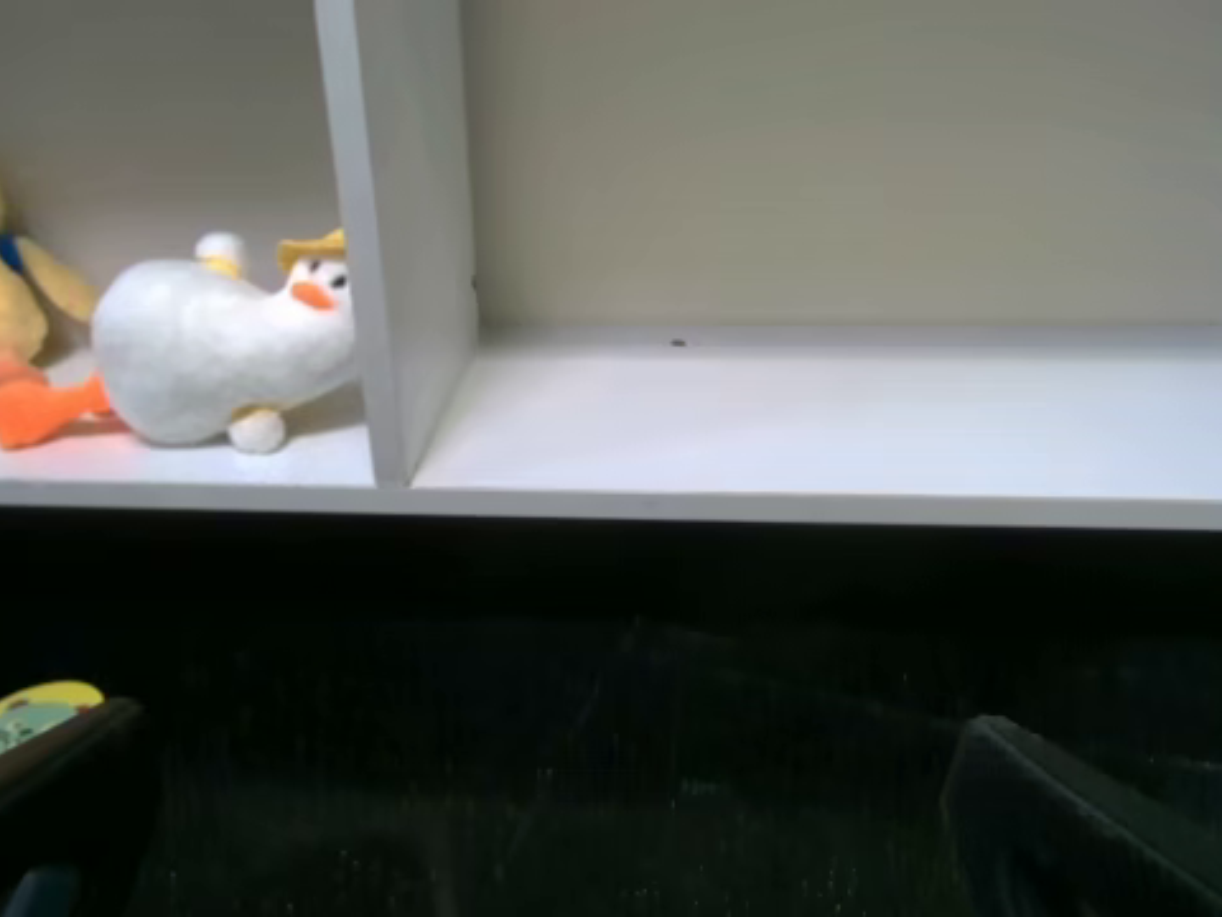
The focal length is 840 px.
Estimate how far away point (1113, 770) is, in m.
0.30
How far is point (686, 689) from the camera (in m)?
0.34
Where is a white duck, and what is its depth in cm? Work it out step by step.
Position in the image: (220, 352)
Endpoints: (164, 260), (171, 443)
Size in pixels = √((171 − 164)² + (443 − 260)²) = 183 px
Actual size ≈ 7.7 cm
Distance = focal length × actual size / size in pixels = 840 × 7.7 / 183 = 35.3 cm
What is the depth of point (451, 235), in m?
0.40
